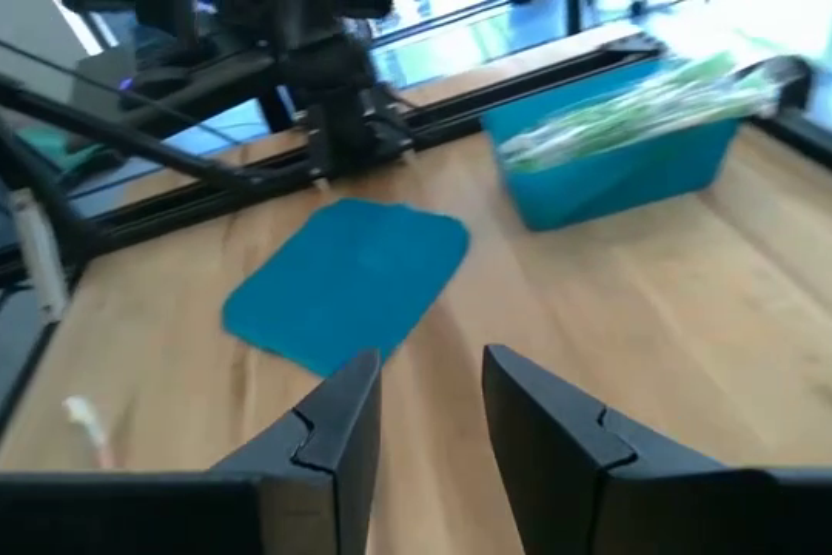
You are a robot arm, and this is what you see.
> Estimate how far the teal bin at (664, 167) sits to the left or right of the gripper tips. (Unit: centimetres) Positive means right.
20.8
> alignment move for the toothbrush (centimetres)? Positive means right and up.
[-27.7, -19.5]
> How much further along its pointing direction must the tool tip go to reach the level of the toothbrush (centimetres)?
25.9
